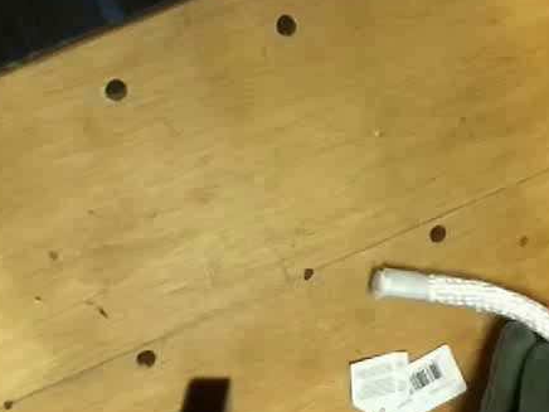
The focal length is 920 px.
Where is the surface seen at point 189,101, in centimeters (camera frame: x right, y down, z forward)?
(-3.8, -4.6, 41.9)

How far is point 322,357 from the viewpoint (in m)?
0.47

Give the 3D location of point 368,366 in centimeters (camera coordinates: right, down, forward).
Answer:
(5.0, 8.5, 48.0)

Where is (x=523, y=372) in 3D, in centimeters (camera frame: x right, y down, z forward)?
(13.0, 8.7, 47.4)

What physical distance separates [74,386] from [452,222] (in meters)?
0.20

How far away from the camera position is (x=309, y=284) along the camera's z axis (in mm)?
460

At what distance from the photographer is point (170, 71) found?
0.41m

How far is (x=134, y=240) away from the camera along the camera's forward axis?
1.426 feet

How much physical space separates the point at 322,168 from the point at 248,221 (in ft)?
0.14

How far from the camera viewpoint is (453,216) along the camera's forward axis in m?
0.47

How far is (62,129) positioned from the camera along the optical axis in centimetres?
41.2

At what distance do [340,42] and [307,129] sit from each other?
0.04 m

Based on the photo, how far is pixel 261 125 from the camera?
1.408ft

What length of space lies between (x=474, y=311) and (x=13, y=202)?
23.9cm

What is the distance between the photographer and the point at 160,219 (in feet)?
1.42

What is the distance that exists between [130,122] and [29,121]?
43mm

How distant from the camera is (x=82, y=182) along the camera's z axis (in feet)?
1.38
